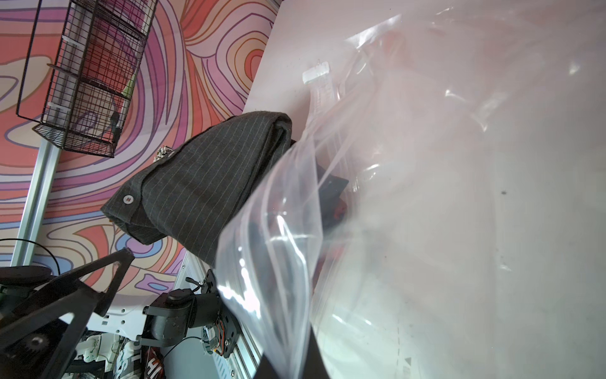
The surface at x=55, y=205 is at a depth of 52.6cm.
The direct distance between the surface at x=55, y=205 and the surface at x=507, y=220 works out to 85.8cm.
The z-distance from the camera to the surface at x=509, y=289 is 18.5cm.
The range from the camera to the surface at x=295, y=308 is 8.5cm.
